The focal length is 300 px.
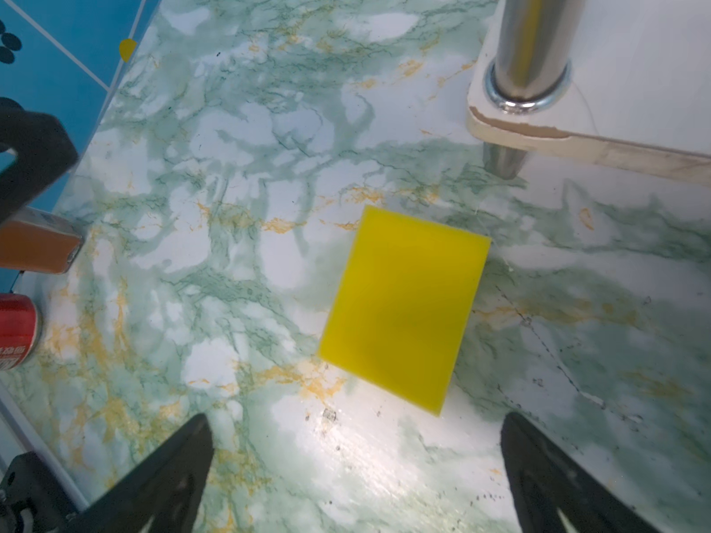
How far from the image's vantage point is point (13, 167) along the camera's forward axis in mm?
101

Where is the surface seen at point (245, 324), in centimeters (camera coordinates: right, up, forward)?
(-7.9, -4.0, 21.8)

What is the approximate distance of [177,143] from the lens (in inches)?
10.77

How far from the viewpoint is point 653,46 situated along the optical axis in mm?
106

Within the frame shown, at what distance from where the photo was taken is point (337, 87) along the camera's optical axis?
0.744 feet

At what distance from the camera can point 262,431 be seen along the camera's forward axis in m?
0.201

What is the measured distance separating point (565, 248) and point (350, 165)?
140mm

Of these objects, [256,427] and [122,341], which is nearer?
[256,427]

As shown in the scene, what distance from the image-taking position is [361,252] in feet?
0.552

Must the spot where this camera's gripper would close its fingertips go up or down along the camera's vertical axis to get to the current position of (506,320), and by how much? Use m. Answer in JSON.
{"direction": "up", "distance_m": 0.020}

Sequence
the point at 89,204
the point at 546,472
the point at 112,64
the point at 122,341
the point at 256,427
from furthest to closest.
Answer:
the point at 112,64 → the point at 89,204 → the point at 122,341 → the point at 256,427 → the point at 546,472

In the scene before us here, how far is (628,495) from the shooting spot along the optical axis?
0.456 feet

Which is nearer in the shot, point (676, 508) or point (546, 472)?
point (546, 472)

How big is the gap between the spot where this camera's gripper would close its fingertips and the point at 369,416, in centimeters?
9.3

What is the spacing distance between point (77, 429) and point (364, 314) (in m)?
0.274

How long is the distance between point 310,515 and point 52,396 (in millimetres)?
259

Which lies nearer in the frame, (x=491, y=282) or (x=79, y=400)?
(x=491, y=282)

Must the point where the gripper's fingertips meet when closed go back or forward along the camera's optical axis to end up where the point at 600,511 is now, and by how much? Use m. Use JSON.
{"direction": "back", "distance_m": 0.034}

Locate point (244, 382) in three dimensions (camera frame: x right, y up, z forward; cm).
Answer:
(-7.7, -7.6, 21.1)

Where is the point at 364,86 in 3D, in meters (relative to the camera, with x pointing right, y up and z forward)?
(0.007, 0.126, 0.219)

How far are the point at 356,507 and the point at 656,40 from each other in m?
0.245

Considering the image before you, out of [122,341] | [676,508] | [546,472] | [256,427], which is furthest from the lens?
[122,341]

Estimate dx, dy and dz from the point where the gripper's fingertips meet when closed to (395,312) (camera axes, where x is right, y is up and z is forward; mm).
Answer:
(22, 25, 61)

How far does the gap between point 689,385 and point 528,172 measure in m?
0.122

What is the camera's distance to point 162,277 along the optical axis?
0.824ft

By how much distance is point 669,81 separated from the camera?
10.3 cm

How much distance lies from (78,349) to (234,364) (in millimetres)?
169
